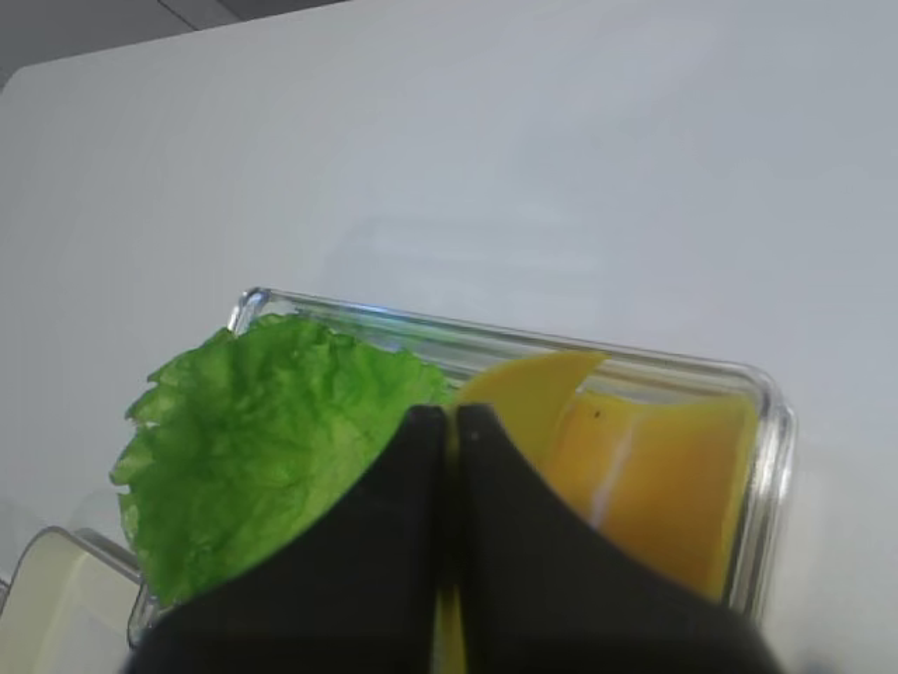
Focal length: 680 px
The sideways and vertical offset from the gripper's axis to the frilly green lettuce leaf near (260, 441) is 0.071 m left and 0.070 m down.
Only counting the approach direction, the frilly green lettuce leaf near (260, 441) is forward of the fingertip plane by 0.117 m.
